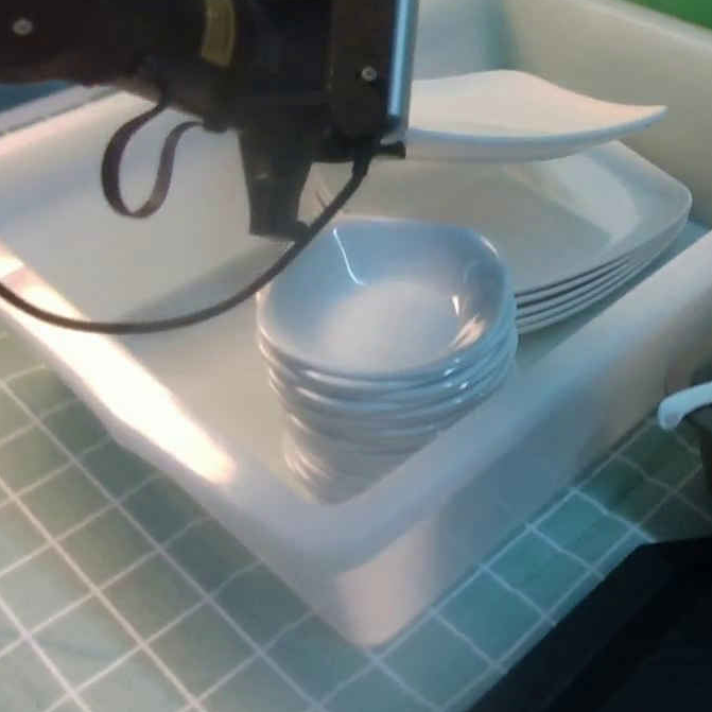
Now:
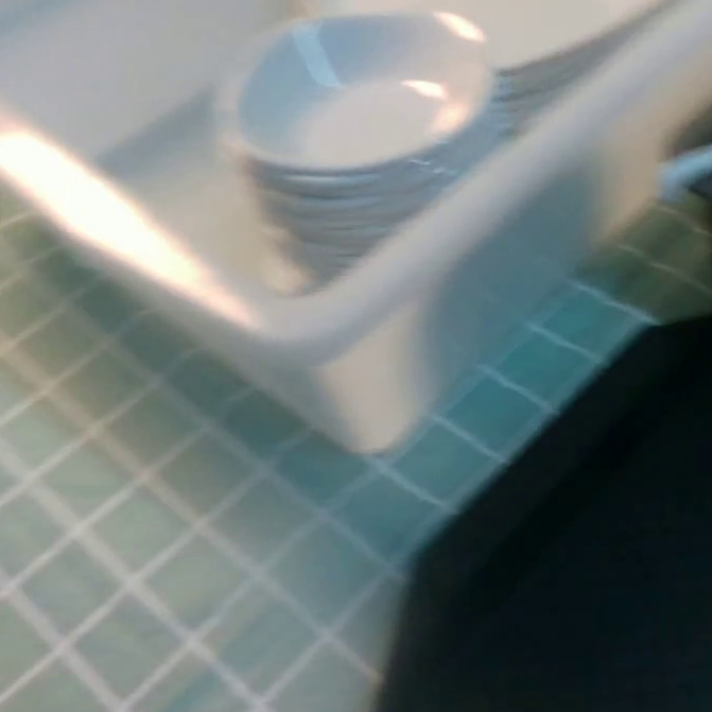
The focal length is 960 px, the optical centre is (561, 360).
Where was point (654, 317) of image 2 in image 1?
[648, 533]
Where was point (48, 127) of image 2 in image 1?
[84, 286]
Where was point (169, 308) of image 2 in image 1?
[196, 495]
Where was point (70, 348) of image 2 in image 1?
[76, 505]
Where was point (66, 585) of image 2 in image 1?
out of view
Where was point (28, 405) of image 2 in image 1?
[29, 560]
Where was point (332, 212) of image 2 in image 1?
[359, 414]
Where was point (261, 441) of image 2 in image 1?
[256, 621]
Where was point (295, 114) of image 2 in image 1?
[333, 316]
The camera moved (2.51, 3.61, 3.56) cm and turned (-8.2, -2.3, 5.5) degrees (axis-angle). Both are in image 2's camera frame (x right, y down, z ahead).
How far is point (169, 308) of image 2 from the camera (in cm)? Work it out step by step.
Same point in image 1: (196, 495)
Lens distortion: small
Corrected for the turn = (196, 495) rotated by (8.2, 2.3, -5.5) degrees = (251, 388)
Shift in x = 251 − 169 = 82 px
Pixels from centre = 251 − 561 = -310 px
Depth = (focal length × move right − pixels from centre × move ahead) ÷ shift = (960 × 2.51 − (-310) × 3.56) ÷ 82 = (2409.6 − (-1103.6)) ÷ 82 = 3513.2 ÷ 82 = 42.8 cm
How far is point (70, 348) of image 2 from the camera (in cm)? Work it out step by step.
Same point in image 1: (76, 505)
Lens distortion: small
Corrected for the turn = (76, 505) rotated by (8.2, 2.3, -5.5) degrees = (139, 408)
Shift in x = 139 − 70 = 69 px
Pixels from centre = 139 − 561 = -422 px
Depth = (focal length × move right − pixels from centre × move ahead) ÷ shift = (960 × 2.51 − (-422) × 3.56) ÷ 69 = (2409.6 − (-1502.32)) ÷ 69 = 3911.92 ÷ 69 = 56.7 cm
